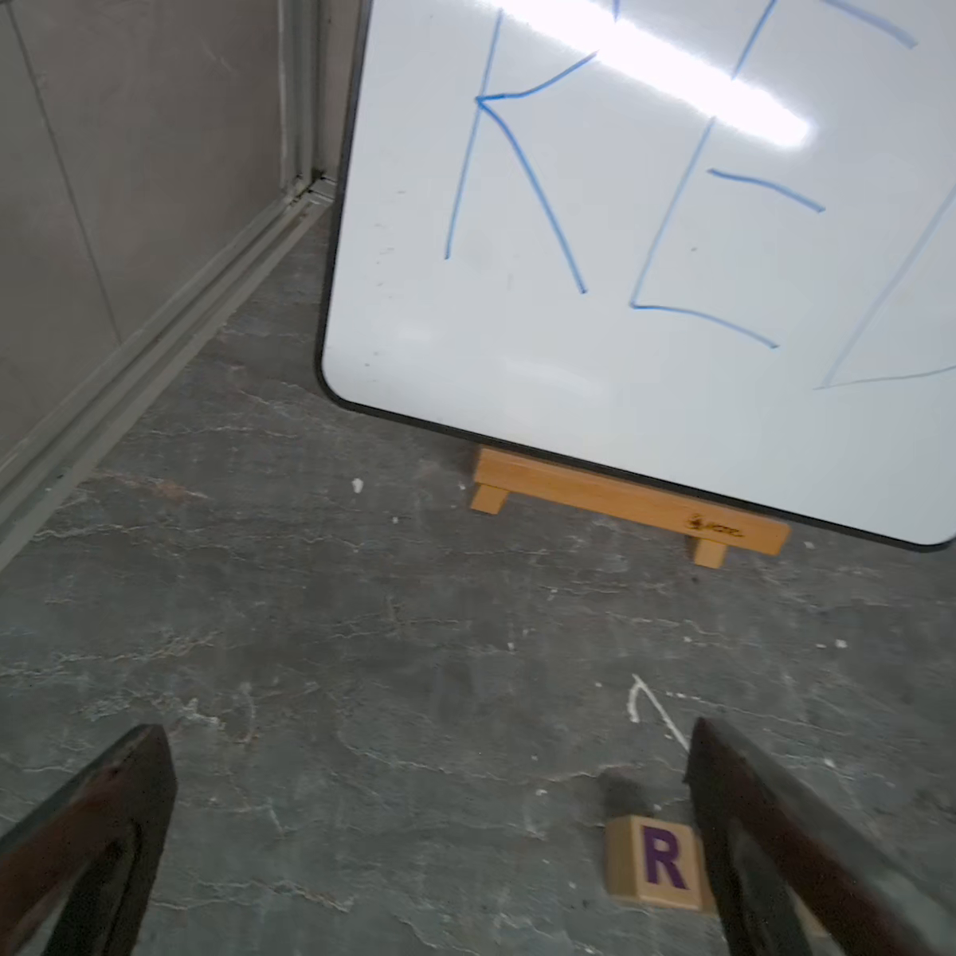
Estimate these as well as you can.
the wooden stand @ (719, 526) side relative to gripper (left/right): Right
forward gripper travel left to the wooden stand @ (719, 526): 20.4 centimetres
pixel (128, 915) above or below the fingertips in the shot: Below
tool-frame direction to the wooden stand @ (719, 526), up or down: Down
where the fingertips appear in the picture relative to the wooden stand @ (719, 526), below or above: Below
